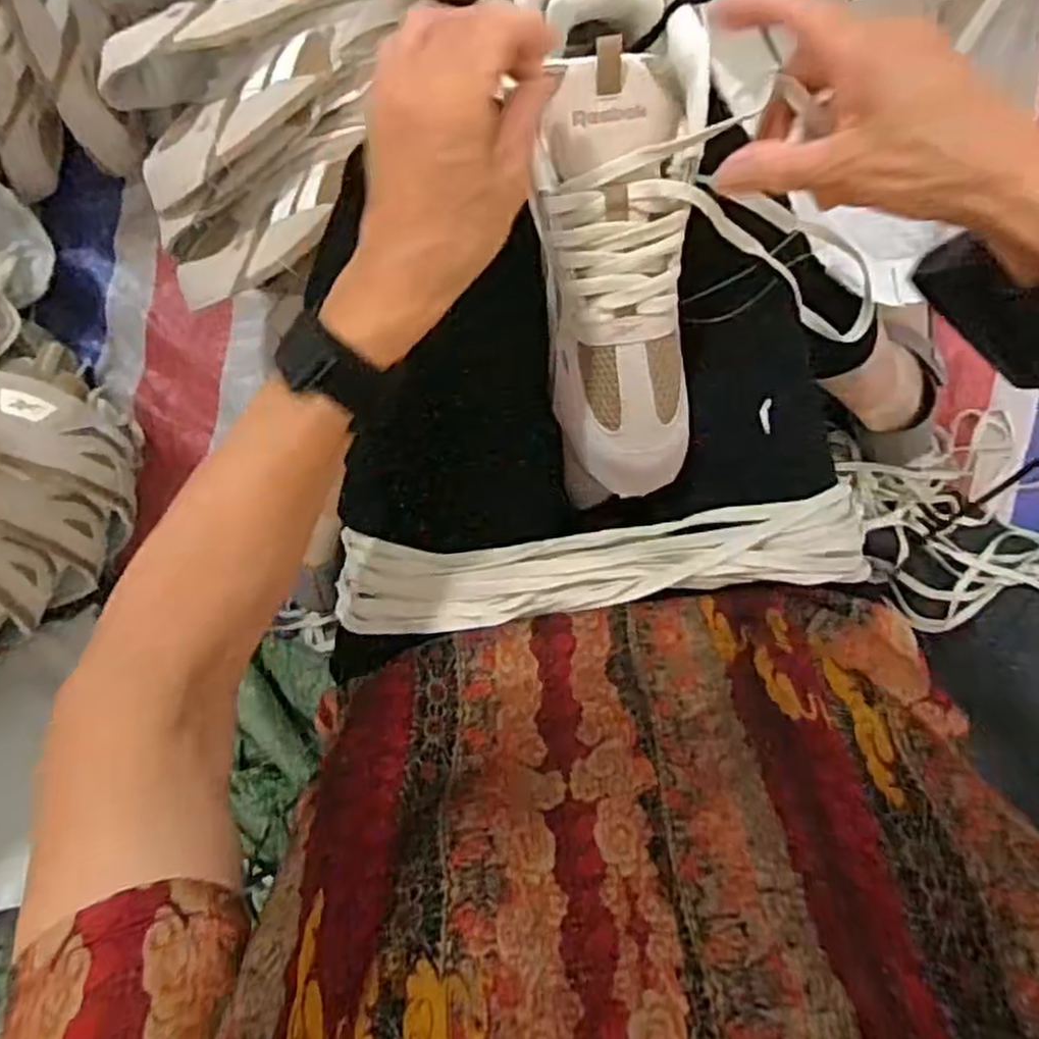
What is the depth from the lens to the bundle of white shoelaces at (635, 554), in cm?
43.9
